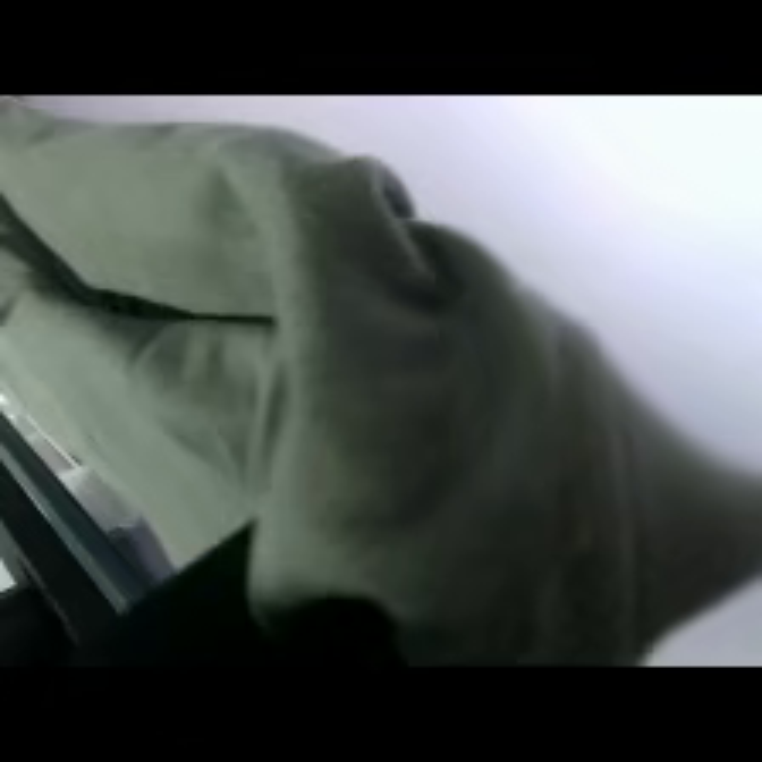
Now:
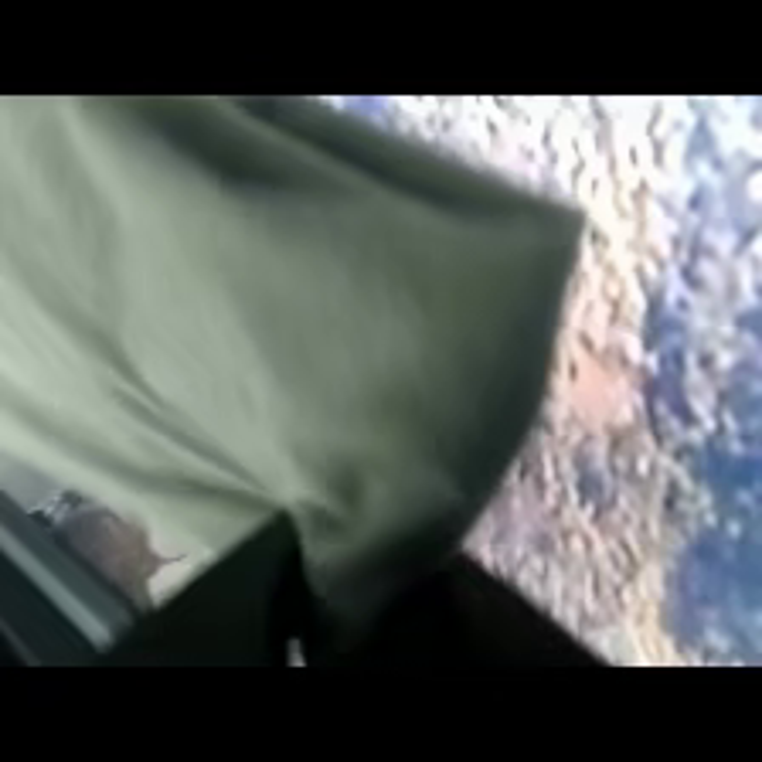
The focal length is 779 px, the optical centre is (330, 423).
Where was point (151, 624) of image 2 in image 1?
on the gripper
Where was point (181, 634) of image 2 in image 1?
on the gripper
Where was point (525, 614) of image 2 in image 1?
on the gripper
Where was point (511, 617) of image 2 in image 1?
on the gripper
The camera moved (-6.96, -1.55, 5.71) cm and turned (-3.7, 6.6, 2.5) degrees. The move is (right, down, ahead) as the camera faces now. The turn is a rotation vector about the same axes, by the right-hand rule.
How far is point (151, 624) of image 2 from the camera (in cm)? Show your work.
In image 1: it moves with the camera, so can't triangulate
Depth ~ 13.2 cm
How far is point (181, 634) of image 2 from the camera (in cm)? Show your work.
In image 1: it moves with the camera, so can't triangulate
Depth ~ 12.9 cm
